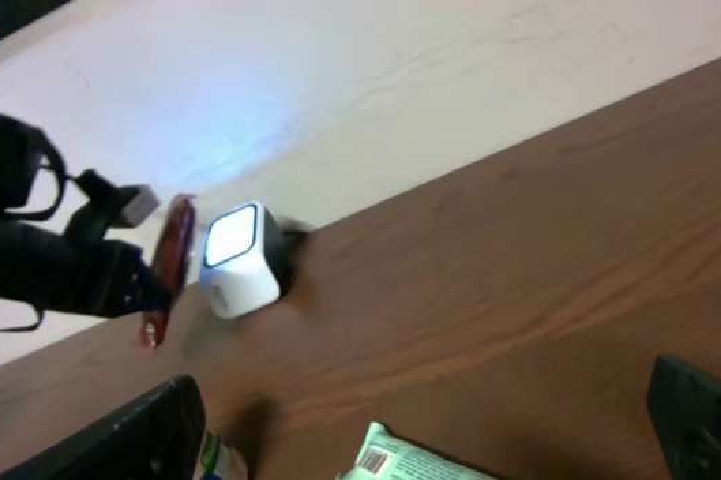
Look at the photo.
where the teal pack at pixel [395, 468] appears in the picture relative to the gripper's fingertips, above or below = below
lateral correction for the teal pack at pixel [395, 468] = left
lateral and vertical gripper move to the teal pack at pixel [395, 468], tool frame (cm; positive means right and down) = (-1.1, 14.8)
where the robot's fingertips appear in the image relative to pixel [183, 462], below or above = above
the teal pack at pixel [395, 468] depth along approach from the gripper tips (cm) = 10.2
